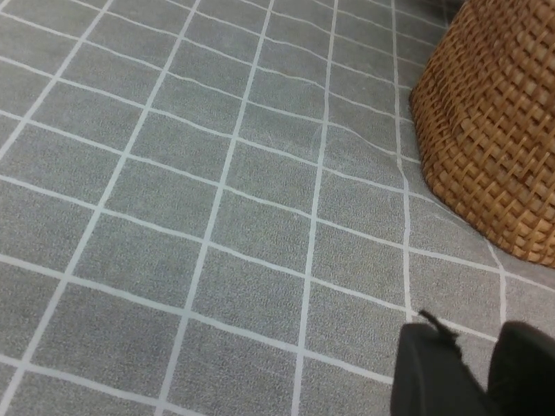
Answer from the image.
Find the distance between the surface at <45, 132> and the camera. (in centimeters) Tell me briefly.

Looking through the camera, the surface at <45, 132> is about 28.9 centimeters away.

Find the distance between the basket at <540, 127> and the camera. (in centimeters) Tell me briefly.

Looking through the camera, the basket at <540, 127> is about 31.3 centimeters away.

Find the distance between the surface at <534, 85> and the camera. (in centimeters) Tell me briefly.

Looking through the camera, the surface at <534, 85> is about 31.1 centimeters away.

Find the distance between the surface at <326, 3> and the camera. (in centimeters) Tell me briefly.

Looking through the camera, the surface at <326, 3> is about 51.4 centimeters away.

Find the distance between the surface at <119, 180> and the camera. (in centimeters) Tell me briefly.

Looking through the camera, the surface at <119, 180> is about 28.5 centimeters away.

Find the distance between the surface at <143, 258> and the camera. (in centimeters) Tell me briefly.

Looking through the camera, the surface at <143, 258> is about 25.8 centimeters away.

